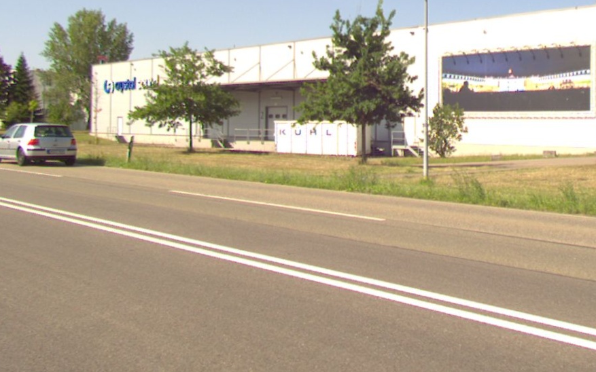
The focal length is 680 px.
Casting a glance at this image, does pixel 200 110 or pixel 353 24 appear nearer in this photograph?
pixel 353 24

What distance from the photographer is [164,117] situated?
1514 inches

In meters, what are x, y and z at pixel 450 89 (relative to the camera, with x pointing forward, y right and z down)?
(45.67, 10.50, -6.44)

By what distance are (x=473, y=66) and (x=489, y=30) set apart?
8.68 feet

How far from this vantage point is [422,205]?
12.9 m

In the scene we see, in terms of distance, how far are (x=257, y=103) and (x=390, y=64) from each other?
123ft

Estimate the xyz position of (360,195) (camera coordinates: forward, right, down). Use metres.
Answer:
(15.14, 1.41, 0.21)

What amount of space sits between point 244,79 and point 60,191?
50.5 meters

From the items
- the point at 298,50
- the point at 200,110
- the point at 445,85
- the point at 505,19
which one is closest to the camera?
the point at 200,110

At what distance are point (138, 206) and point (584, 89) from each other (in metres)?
32.7

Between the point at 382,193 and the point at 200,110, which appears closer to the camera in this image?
the point at 382,193

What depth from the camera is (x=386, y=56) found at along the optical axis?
27.0 m

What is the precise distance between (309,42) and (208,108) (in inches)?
815

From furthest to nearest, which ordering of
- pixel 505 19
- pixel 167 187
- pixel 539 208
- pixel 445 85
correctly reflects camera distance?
pixel 445 85
pixel 505 19
pixel 167 187
pixel 539 208

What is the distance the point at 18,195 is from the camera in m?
14.1

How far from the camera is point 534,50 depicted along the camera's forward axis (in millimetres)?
40228

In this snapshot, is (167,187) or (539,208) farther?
(167,187)

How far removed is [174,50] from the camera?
1581 inches

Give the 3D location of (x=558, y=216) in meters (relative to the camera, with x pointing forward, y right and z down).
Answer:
(11.01, 4.36, 0.54)

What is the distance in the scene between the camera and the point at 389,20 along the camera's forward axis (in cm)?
2834

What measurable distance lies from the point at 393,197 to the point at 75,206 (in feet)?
20.1

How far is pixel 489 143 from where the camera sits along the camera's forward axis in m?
43.4

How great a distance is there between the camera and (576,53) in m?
38.0
